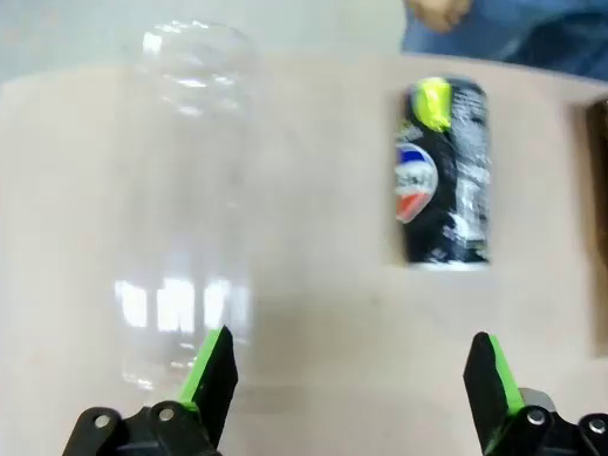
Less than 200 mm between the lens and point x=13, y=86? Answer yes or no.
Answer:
no
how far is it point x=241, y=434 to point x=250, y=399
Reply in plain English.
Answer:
Around 27 mm.
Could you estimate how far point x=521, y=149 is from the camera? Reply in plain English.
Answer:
It's roughly 271 mm from the lens.
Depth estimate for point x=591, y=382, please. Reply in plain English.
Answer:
Somewhere near 253 mm.
